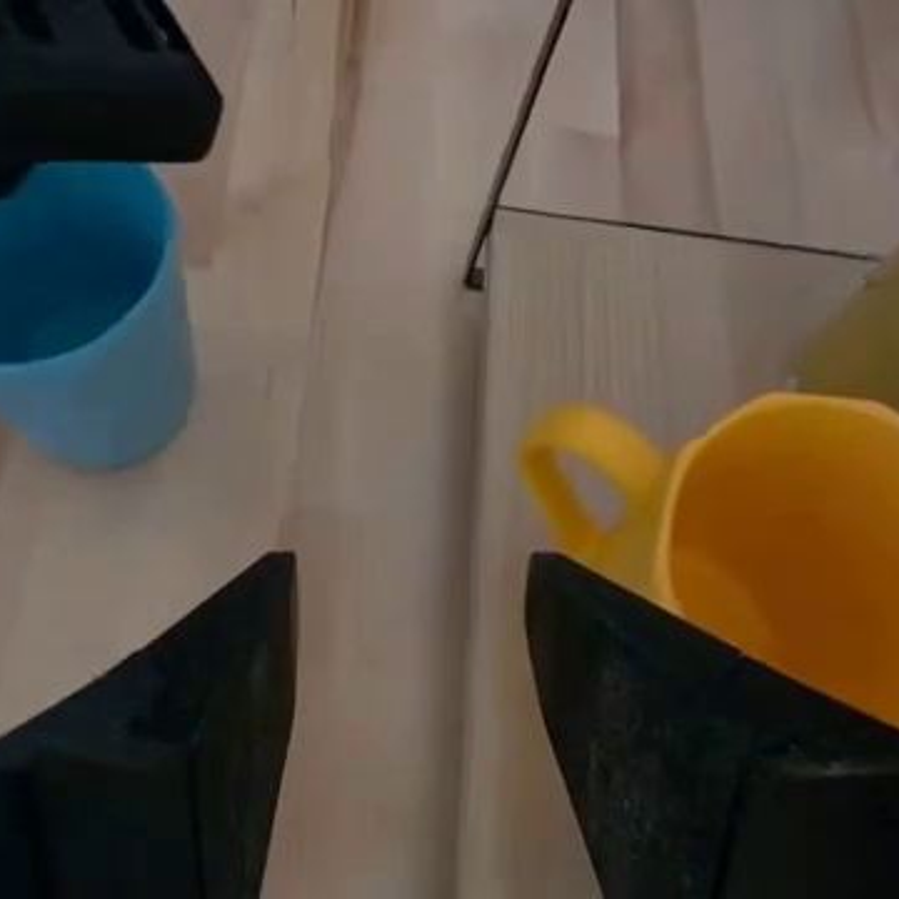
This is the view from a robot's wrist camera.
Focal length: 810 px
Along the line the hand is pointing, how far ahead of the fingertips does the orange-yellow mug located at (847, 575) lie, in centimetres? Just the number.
9.7
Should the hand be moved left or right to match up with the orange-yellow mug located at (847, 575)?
right
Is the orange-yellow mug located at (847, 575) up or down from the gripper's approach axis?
down
